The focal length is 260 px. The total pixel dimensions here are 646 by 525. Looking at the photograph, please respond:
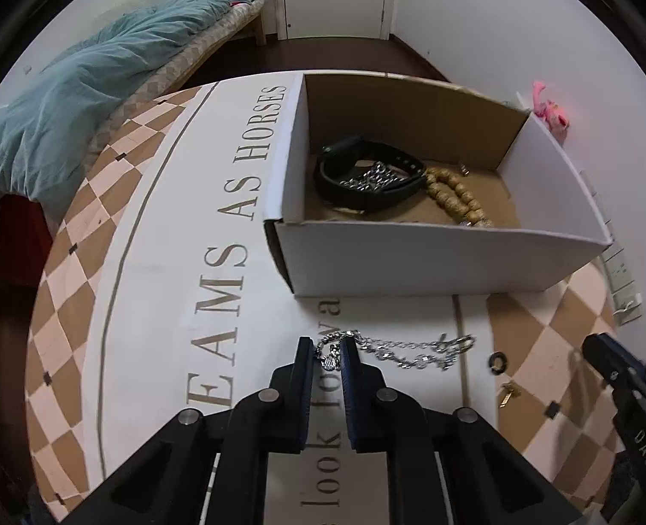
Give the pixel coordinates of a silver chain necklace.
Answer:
(413, 351)

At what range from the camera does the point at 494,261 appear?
0.099 m

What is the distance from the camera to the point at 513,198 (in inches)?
6.75

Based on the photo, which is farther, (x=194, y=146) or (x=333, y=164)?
(x=194, y=146)

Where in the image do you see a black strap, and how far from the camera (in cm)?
(366, 178), 16.7 cm

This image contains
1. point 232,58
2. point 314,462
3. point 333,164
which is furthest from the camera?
point 232,58

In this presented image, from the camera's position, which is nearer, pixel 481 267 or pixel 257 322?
pixel 481 267

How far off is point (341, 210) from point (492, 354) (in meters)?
0.130

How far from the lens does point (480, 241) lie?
8.4cm

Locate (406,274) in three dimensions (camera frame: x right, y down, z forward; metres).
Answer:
(0.037, 0.005, 0.113)

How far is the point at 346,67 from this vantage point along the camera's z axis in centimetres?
123.7

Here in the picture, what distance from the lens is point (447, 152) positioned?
0.592ft

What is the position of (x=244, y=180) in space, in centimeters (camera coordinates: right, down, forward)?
(-5.8, -6.1, 18.2)

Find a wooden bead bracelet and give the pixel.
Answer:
[456,195]

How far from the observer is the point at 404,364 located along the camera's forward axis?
124mm

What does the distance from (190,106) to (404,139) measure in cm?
25.4

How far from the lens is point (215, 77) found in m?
1.231

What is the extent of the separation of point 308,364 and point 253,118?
0.746 feet

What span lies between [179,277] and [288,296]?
72 millimetres

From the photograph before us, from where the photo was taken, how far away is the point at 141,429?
0.102 m
